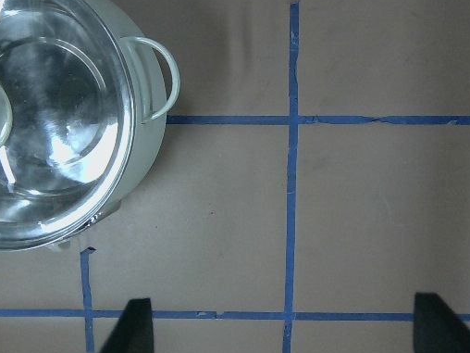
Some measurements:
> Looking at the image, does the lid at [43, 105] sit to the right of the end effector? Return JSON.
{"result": false}
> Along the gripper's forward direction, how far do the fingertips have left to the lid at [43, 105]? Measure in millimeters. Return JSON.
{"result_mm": 298}
